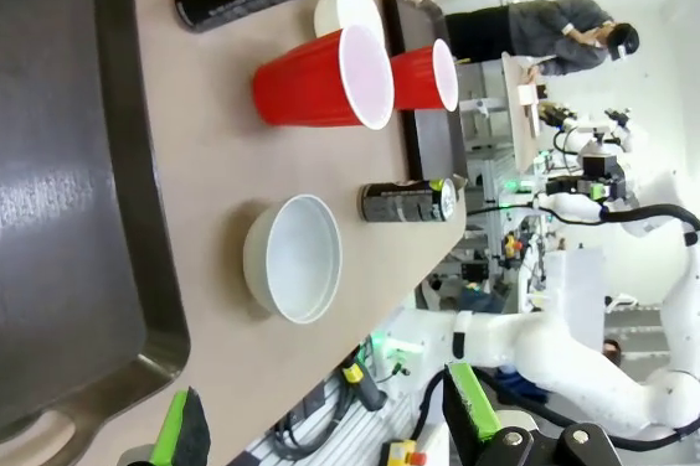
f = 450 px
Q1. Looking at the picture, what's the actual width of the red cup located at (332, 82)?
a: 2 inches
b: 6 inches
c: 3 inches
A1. c

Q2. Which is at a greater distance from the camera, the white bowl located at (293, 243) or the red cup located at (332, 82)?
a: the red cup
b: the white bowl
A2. b

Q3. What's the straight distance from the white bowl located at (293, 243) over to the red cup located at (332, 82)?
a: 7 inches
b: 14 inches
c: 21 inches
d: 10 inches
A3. a

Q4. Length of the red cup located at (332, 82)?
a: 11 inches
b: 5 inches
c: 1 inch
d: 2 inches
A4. b

